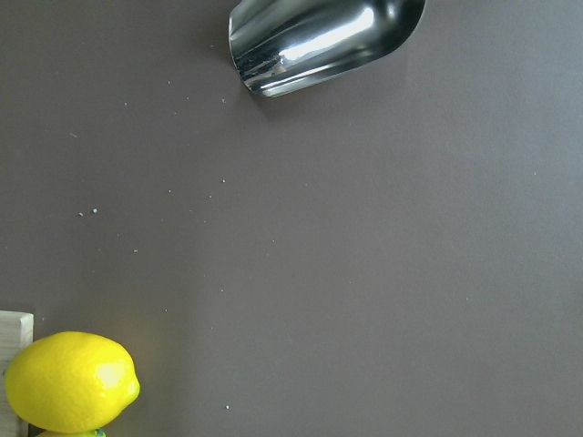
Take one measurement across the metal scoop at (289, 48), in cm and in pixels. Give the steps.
Real span ~ 12.3 cm
Endpoints: (230, 48), (396, 48)
Span in pixels = 396 - 230 = 166 px
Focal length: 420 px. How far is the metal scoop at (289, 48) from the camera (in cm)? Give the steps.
Distance = focal length * real span / span in pixels = 420 * 12.3 / 166 = 31.1 cm
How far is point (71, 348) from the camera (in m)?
0.29
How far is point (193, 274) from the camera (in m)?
0.34
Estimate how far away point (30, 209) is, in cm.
33.0
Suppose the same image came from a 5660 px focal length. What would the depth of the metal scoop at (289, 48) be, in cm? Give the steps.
Distance = focal length * real span / span in pixels = 5660 * 12.3 / 166 = 419.4 cm
